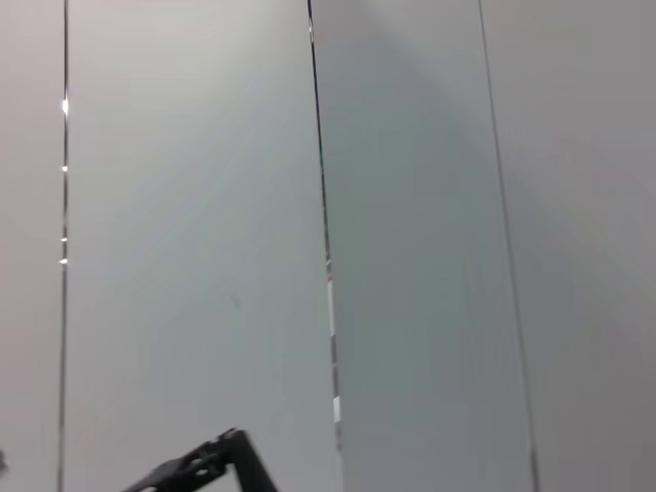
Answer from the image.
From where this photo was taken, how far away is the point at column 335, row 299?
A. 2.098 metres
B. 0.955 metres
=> B
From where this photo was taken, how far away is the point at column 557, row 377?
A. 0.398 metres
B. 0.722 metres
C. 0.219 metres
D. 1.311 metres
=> B
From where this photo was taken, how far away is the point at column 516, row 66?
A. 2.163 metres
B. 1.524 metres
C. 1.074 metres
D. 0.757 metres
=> D
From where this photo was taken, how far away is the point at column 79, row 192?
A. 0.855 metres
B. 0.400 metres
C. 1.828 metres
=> A
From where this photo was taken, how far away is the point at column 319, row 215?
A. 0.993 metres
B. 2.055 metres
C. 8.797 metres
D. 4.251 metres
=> A
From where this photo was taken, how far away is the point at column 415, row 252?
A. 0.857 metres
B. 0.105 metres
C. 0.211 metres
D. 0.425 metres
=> A
